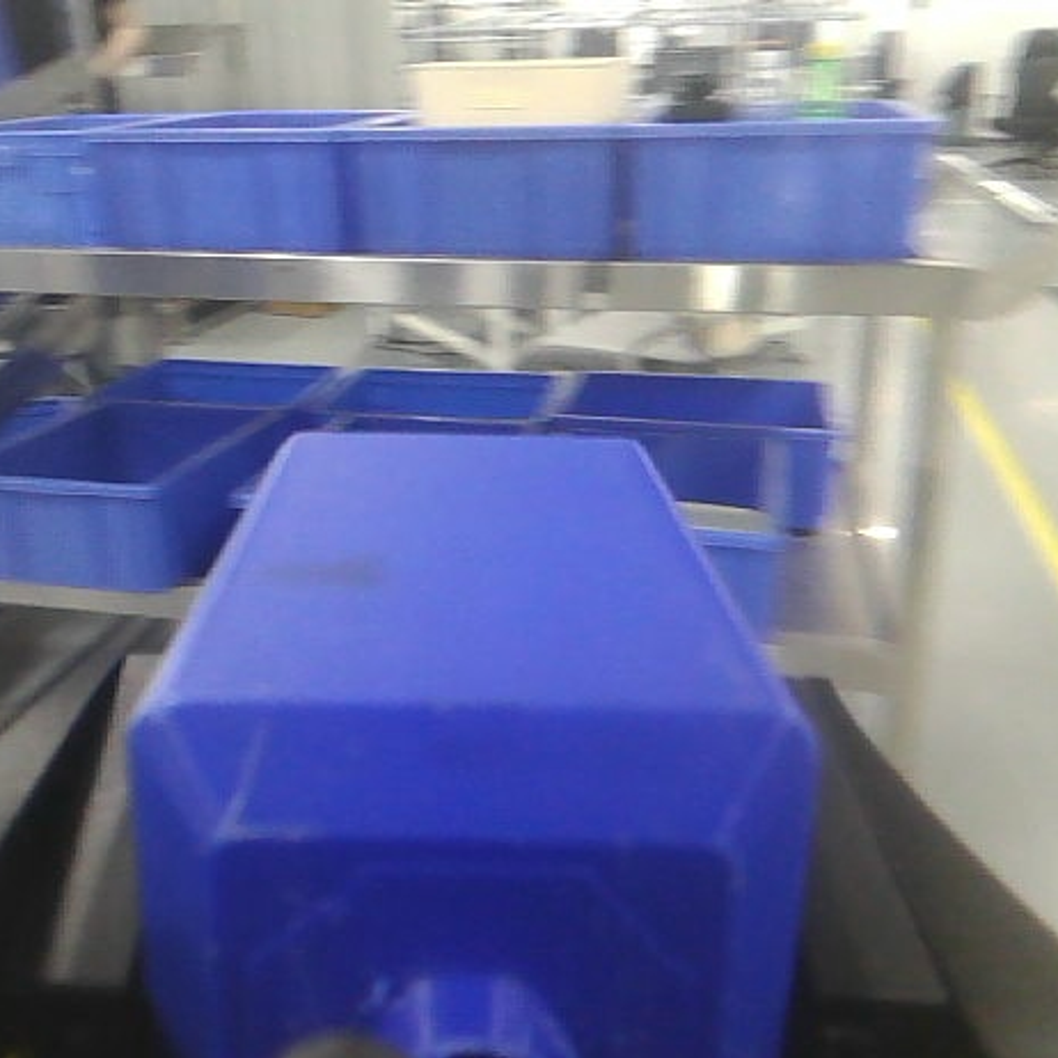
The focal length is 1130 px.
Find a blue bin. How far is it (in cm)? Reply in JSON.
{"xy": [768, 188], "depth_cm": 127.4}
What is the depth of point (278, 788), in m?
0.073
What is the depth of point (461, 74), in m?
1.589
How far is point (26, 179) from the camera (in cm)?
153.8
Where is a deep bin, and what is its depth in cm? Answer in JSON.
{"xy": [113, 498], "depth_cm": 170.8}
